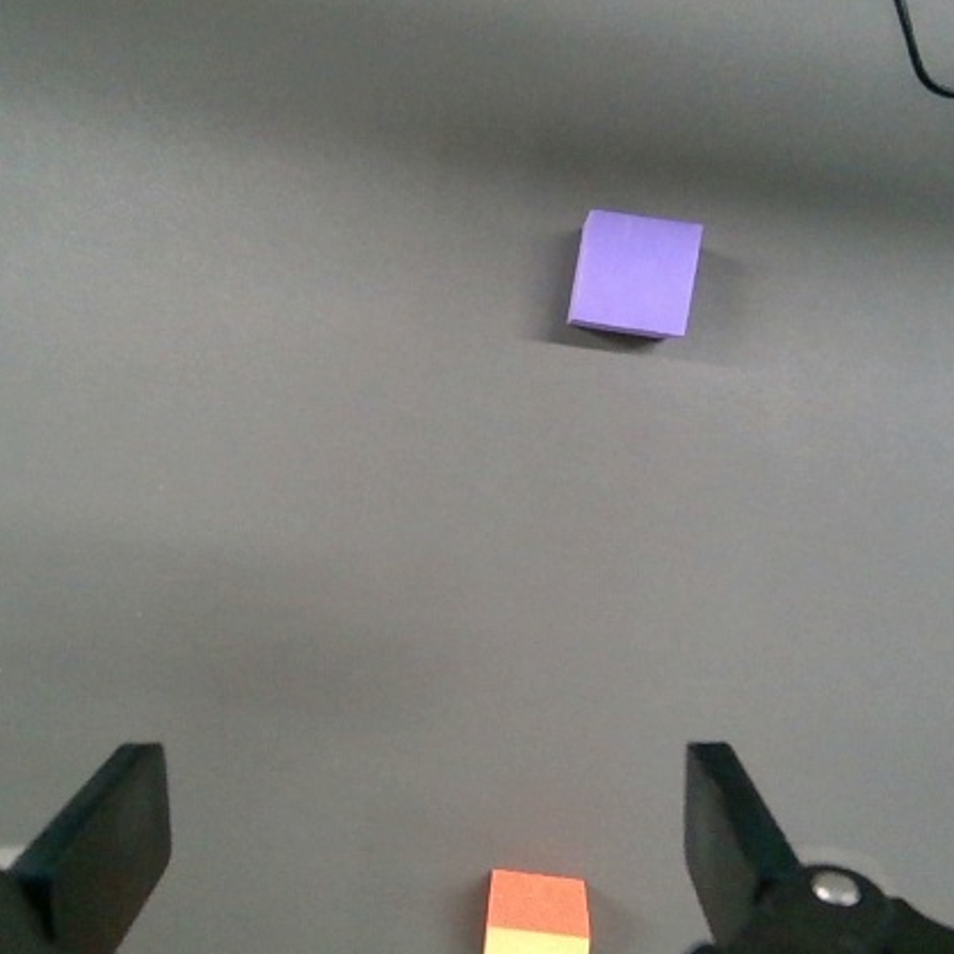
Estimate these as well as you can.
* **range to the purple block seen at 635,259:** 18.8 inches
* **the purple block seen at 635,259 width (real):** 2.5 inches
